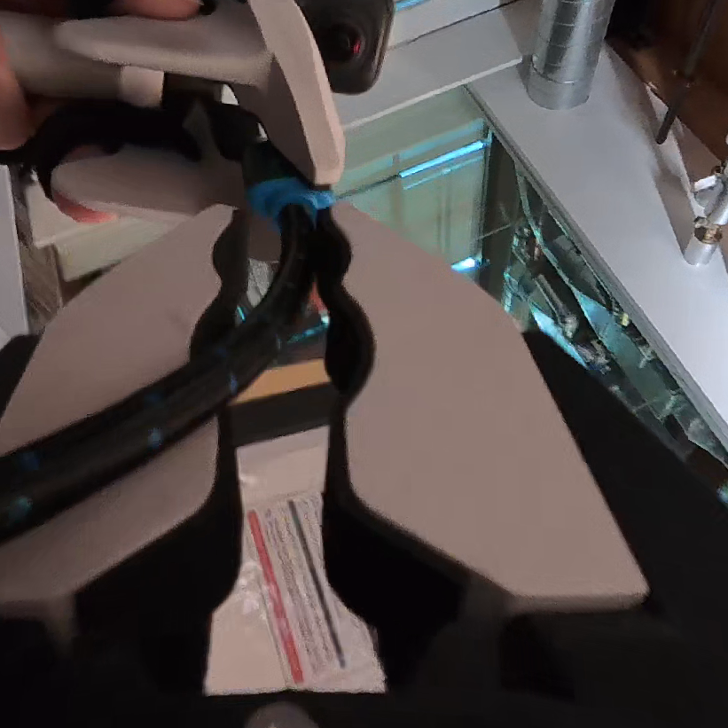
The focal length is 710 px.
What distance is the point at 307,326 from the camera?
105.0cm

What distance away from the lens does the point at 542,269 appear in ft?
15.729

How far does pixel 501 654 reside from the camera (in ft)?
0.216

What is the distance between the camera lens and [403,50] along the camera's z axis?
3690 mm

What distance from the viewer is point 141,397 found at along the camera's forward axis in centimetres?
8.1

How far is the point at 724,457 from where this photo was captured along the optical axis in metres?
3.649

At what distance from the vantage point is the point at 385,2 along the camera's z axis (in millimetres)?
259

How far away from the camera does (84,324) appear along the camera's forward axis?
0.093m

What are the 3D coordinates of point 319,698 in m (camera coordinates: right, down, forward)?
(-0.004, 0.024, 0.058)

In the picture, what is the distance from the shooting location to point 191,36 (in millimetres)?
152

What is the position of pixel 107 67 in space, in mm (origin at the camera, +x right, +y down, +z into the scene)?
(-74, -86, 187)
